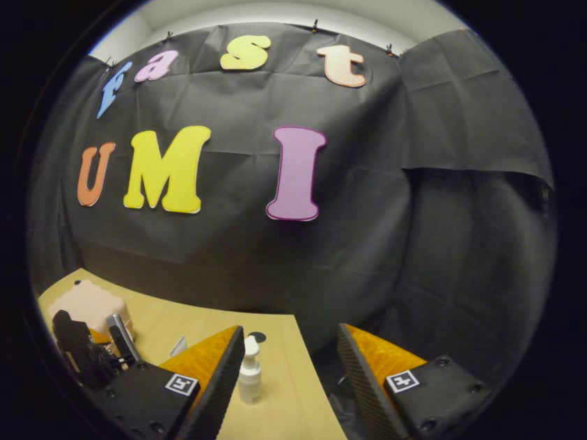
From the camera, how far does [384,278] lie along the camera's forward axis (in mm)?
813

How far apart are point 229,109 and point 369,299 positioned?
94.3 cm

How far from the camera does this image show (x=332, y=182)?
0.747m

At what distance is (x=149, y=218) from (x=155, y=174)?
17.9 centimetres

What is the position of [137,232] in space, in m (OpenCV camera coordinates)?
(-0.556, 0.031, 0.682)

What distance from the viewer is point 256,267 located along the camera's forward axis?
0.756 meters

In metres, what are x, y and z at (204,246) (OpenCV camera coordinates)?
(-0.299, 0.093, 0.725)

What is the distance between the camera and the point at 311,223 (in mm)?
760

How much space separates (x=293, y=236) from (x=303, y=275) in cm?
16.2

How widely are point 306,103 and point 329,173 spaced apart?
298 millimetres

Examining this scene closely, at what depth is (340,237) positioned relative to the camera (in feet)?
2.545

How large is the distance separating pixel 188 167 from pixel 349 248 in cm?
63.5

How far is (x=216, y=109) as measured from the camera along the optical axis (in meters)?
0.675

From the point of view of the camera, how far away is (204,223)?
720 millimetres

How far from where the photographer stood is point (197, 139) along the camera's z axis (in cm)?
68.2

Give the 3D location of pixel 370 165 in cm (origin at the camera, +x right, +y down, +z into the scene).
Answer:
(27.2, -22.6, 76.4)

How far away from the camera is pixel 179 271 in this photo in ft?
2.384

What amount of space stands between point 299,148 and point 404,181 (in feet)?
1.352
